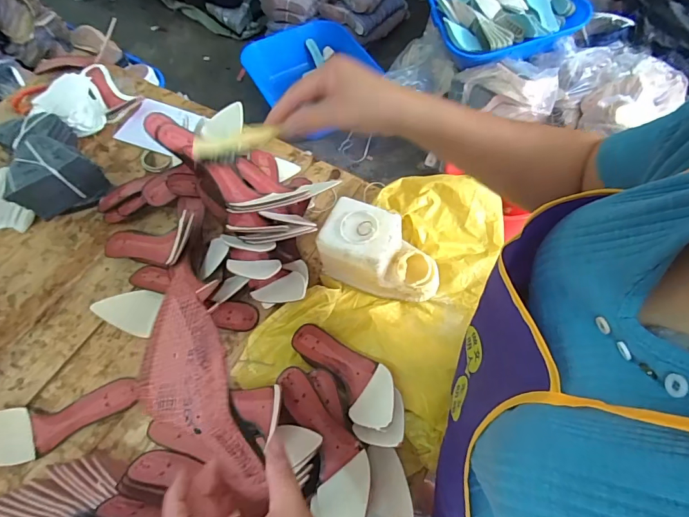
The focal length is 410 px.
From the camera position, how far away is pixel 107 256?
31.82 inches

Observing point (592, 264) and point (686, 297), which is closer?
point (686, 297)

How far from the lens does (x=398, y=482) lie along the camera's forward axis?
1.763 feet

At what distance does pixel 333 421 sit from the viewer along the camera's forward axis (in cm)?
58.2

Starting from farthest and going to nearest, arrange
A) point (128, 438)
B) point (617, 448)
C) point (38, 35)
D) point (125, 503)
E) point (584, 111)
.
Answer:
point (38, 35), point (584, 111), point (128, 438), point (125, 503), point (617, 448)

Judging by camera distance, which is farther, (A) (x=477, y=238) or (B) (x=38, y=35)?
(B) (x=38, y=35)

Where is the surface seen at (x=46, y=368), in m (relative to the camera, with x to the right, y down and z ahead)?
(-0.488, 0.181, 0.723)

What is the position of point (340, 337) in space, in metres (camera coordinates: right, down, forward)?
(-0.002, 0.131, 0.681)

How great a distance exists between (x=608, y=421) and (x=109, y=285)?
32.11 inches

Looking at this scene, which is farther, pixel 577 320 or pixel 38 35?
pixel 38 35

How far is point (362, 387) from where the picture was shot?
0.620 m

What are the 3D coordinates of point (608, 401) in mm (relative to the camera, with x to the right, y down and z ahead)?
(135, 73, 199)

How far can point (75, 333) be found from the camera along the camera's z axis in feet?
2.453

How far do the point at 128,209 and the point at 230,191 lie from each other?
274mm

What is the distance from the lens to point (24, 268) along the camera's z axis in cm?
81.2

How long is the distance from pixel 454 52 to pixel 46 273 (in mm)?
1496

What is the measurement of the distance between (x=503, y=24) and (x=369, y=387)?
1.461 metres

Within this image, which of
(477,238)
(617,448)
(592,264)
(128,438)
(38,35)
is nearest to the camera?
(617,448)

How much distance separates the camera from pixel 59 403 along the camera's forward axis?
69.2cm

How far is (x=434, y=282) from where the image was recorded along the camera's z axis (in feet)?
2.354

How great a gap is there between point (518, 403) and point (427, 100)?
27.4 centimetres

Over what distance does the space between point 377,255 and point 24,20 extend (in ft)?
6.650

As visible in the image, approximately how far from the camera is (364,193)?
86.6cm
